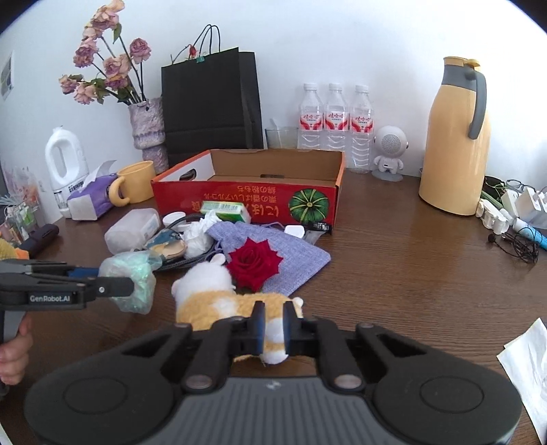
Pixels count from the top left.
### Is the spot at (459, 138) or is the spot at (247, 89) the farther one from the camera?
The spot at (247, 89) is deeper.

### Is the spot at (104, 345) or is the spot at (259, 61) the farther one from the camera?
The spot at (259, 61) is deeper.

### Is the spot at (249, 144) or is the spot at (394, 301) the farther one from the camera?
The spot at (249, 144) is deeper.

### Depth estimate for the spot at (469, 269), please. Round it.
Roughly 28 cm from the viewpoint.

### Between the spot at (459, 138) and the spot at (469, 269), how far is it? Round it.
About 24 cm, straight-line.

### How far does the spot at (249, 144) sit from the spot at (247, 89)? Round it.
About 14 cm.

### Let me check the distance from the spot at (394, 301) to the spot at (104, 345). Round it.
That's roughly 32 cm.

